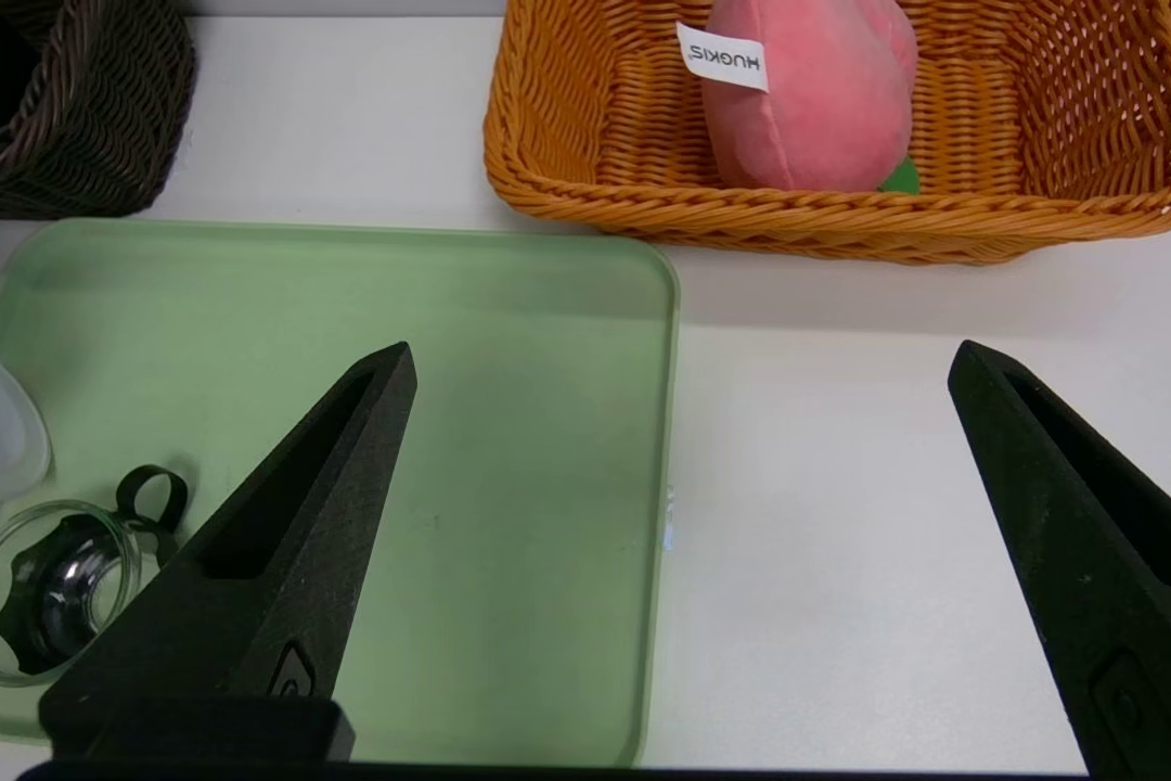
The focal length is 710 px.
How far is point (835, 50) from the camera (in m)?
0.276
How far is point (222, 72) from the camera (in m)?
0.450
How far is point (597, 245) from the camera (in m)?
0.376
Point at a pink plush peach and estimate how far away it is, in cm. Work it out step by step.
Location: (810, 97)
Edges: (703, 95), (911, 95)
Apparent span = 911 - 703 = 208 px
Physical span ≈ 8.8 cm
Depth = focal length * physical span / apparent span = 710 * 8.8 / 208 = 30.0 cm
